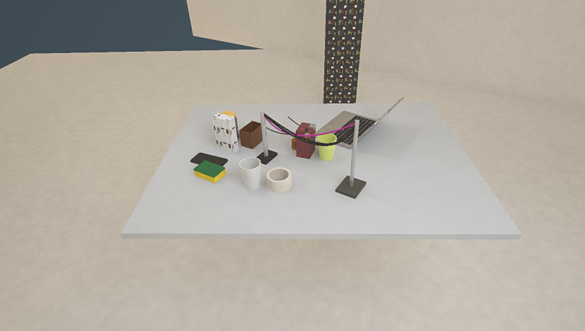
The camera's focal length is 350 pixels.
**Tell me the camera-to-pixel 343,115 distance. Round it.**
Estimated at 6 ft.

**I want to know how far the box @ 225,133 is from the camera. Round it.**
About 5 ft.

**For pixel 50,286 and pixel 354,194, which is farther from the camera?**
My answer is pixel 50,286.

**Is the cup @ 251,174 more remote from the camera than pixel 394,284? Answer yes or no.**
No.

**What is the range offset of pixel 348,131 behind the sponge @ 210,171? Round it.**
Approximately 1 ft.

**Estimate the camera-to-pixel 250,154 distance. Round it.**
Looks like 5 ft.

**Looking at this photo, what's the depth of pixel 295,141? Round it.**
Looks like 5 ft.

